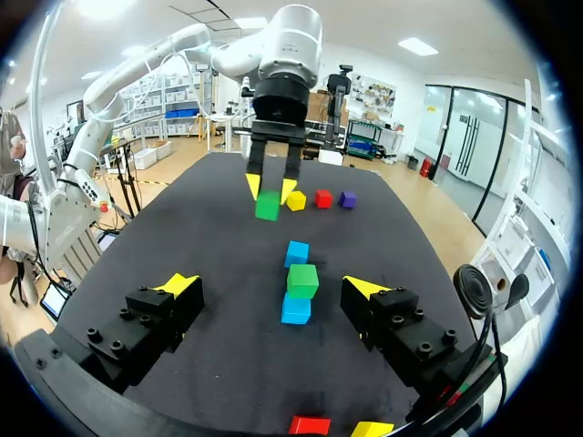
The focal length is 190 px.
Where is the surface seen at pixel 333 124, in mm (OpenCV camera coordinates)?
(741, -1184, 2336)

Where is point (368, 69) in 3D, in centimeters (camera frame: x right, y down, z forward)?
(207.7, -330.6, 319.5)

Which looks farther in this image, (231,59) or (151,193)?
(151,193)

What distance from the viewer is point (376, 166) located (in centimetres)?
339.9

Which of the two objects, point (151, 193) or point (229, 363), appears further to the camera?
point (151, 193)

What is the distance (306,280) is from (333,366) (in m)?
0.112

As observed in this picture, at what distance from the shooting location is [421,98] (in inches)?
126.27

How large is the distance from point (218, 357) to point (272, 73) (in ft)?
1.241

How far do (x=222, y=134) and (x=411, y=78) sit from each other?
484.4 centimetres

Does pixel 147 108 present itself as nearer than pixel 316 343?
No

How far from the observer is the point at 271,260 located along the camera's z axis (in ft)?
0.964

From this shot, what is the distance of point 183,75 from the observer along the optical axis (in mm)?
3194

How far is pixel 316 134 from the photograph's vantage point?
137.11 inches

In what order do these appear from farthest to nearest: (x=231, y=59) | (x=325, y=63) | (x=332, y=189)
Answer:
(x=325, y=63)
(x=332, y=189)
(x=231, y=59)

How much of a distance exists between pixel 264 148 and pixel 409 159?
490.3 cm

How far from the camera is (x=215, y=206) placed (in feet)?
1.323

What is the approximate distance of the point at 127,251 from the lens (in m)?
0.256

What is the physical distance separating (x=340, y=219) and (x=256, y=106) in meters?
0.293

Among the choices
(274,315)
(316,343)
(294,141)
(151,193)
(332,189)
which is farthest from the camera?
(151,193)

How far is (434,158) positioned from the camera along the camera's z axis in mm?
3273

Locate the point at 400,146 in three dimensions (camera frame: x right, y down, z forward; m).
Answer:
(3.084, -1.674, 3.985)

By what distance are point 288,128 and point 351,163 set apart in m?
3.421

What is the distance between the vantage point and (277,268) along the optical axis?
0.282 meters
